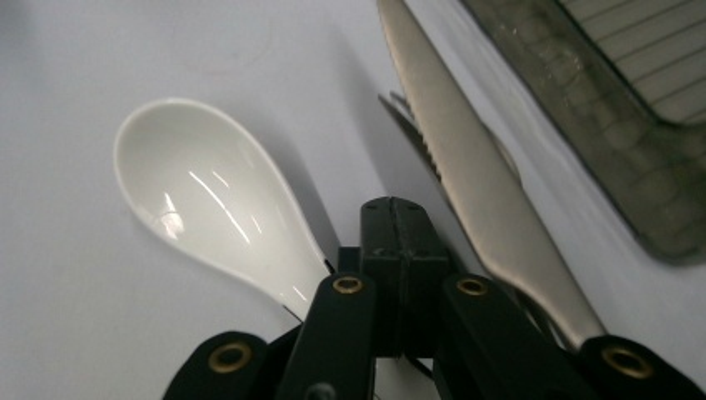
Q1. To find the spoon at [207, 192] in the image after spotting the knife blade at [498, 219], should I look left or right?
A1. left

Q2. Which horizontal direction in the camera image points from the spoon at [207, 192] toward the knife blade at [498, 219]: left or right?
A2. right

